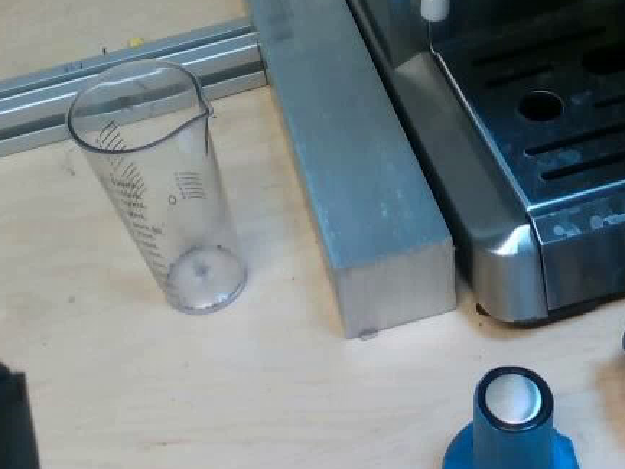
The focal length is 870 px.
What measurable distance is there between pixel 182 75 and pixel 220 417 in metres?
0.143

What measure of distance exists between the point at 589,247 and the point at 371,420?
0.367 feet

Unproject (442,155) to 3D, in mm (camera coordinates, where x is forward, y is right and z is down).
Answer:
(380, 57, -35)

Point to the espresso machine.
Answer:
(595, 142)

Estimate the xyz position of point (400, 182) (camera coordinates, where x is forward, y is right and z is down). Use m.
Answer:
(0.374, 0.038, -0.022)

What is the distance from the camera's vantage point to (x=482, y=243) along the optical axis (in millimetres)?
347

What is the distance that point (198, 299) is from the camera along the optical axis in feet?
1.319

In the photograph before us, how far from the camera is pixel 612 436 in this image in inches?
13.43

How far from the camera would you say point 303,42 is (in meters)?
0.445

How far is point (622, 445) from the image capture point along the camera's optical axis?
0.338 m

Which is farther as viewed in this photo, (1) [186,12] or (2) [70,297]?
(1) [186,12]

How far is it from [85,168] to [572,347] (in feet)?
0.898

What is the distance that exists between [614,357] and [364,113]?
0.500ft

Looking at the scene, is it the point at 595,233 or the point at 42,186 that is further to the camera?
the point at 42,186

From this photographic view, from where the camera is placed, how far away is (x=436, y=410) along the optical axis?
14.12 inches

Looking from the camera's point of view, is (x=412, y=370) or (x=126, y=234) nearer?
(x=412, y=370)

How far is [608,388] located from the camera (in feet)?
1.162

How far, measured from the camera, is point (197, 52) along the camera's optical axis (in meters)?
0.490
